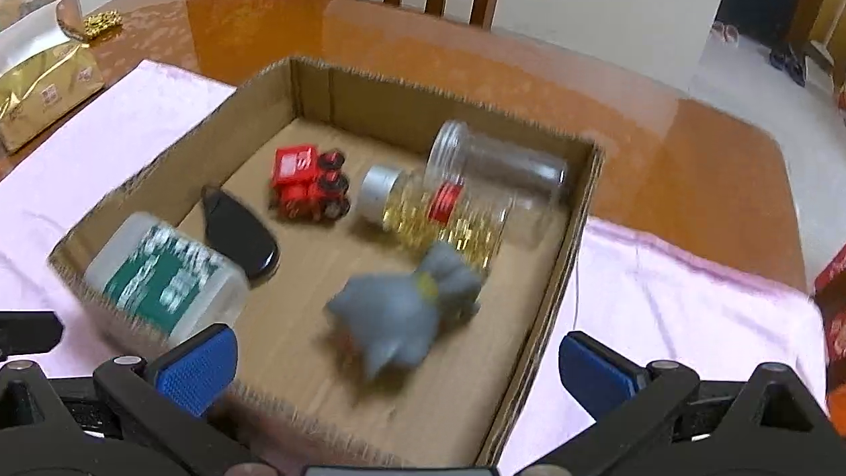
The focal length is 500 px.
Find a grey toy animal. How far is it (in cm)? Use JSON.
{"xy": [392, 314], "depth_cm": 24.1}
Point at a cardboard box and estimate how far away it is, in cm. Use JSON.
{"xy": [441, 417], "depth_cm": 24.8}
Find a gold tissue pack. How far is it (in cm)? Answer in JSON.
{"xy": [37, 68], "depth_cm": 40.0}
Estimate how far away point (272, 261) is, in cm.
29.8
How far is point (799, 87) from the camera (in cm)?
225.0
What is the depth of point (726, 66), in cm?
226.0
